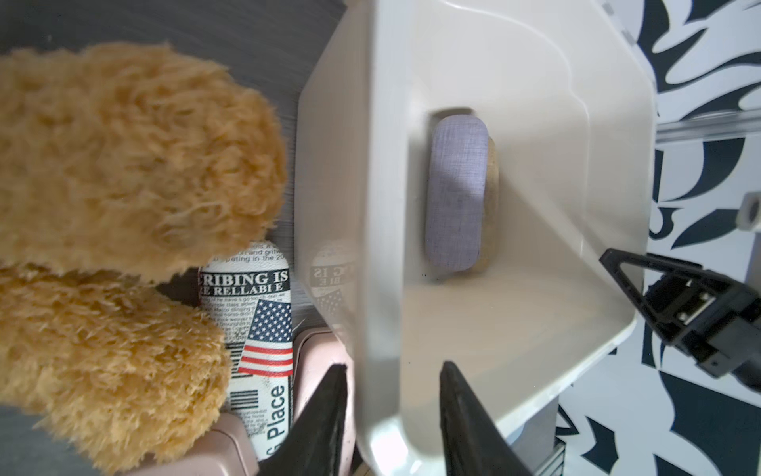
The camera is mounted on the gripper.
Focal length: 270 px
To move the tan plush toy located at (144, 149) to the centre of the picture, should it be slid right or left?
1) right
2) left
1) right
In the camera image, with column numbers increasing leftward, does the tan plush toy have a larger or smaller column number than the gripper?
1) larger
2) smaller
1) larger
